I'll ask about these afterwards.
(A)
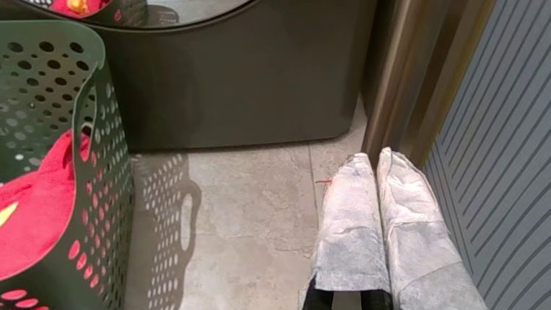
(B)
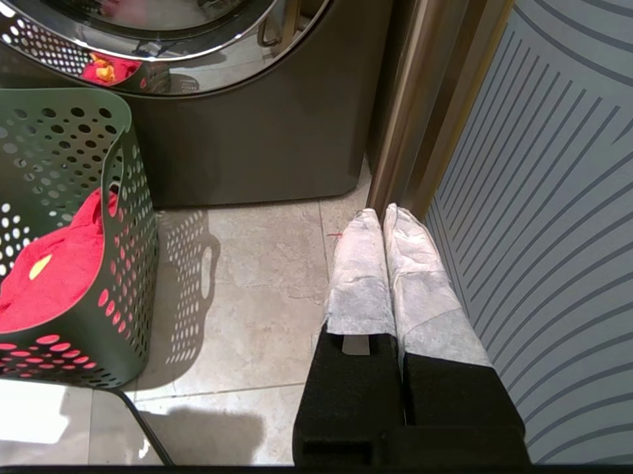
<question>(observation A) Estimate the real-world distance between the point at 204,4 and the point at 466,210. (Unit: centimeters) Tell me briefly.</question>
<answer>About 47.0cm.</answer>
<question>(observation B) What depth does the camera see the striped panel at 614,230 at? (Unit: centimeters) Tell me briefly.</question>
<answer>20.1cm.</answer>
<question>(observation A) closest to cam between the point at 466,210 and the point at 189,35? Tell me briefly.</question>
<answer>The point at 466,210 is closer.</answer>
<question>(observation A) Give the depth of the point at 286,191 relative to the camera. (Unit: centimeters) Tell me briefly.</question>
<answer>Depth: 87.4cm.</answer>
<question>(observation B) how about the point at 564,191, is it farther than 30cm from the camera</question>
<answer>no</answer>
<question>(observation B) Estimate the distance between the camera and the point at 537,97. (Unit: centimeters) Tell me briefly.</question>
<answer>24.3cm or so.</answer>
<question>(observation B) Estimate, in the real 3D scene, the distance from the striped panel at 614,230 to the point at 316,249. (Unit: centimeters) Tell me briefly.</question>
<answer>That's roughly 68.8cm.</answer>
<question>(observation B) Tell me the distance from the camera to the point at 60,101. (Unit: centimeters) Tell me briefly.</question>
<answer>Somewhere near 64.9cm.</answer>
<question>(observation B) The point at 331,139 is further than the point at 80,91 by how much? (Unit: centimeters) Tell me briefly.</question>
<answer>Around 14.5cm deeper.</answer>
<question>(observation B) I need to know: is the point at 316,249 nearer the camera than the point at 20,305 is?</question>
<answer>no</answer>
